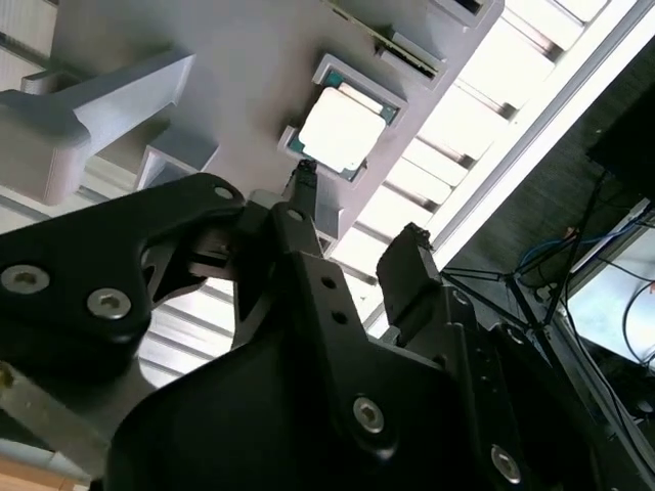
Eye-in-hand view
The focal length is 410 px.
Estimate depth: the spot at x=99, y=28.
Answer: 23.5 centimeters
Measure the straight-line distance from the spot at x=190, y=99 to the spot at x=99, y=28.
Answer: 6.3 centimeters
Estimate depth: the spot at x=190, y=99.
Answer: 25.5 centimeters
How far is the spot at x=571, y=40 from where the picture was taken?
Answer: 23.4 centimeters
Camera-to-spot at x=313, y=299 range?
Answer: 8.2 centimeters
